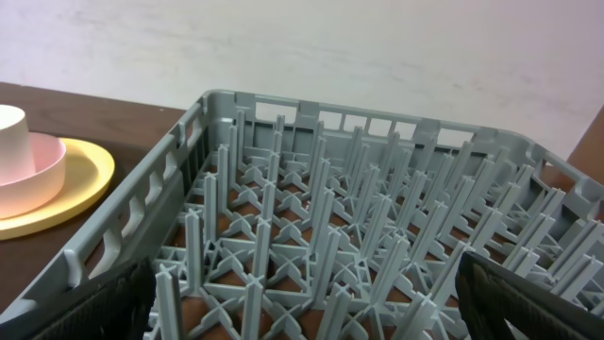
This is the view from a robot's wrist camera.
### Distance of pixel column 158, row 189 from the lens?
0.280 m

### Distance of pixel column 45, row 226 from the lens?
0.296 m

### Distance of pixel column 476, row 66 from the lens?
0.528 m

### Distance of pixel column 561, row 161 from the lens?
0.384 m

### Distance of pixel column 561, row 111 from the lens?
0.554 m

